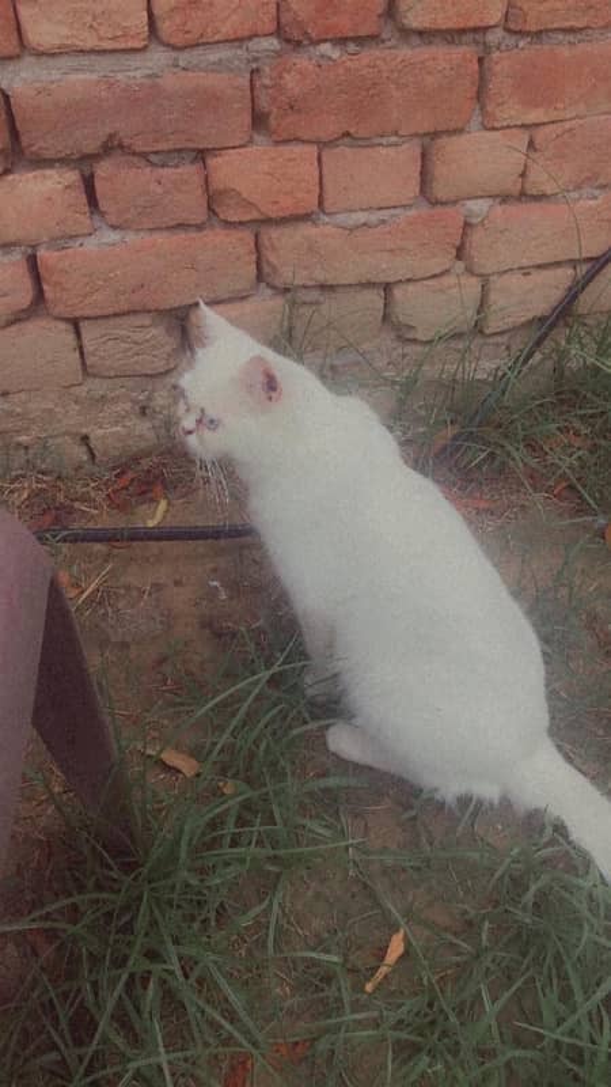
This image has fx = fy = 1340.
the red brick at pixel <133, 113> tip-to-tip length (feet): 0.7
